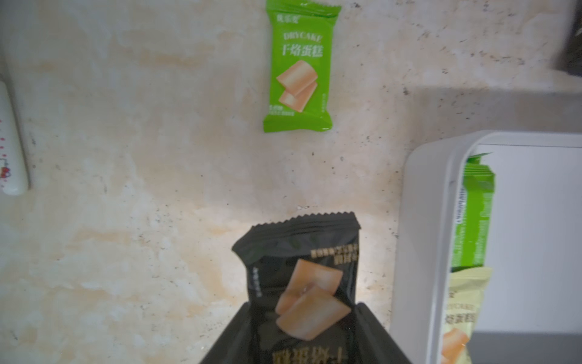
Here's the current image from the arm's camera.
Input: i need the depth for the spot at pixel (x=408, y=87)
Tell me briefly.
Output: Depth: 6.3 in.
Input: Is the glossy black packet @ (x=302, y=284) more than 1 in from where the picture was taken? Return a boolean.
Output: true
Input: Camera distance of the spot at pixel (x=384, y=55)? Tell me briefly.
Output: It's roughly 6.2 in from the lens.
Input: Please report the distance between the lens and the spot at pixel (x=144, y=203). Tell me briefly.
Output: Roughly 6.7 in from the viewpoint.
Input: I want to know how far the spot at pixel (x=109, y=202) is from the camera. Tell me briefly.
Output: Looks like 6.7 in.
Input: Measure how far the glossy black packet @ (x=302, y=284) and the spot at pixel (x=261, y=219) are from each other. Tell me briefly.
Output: approx 4.2 in
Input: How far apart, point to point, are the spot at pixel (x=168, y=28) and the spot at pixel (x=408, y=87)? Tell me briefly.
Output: 7.5 in or so.
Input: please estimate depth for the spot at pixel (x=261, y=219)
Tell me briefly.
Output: 6.7 in.
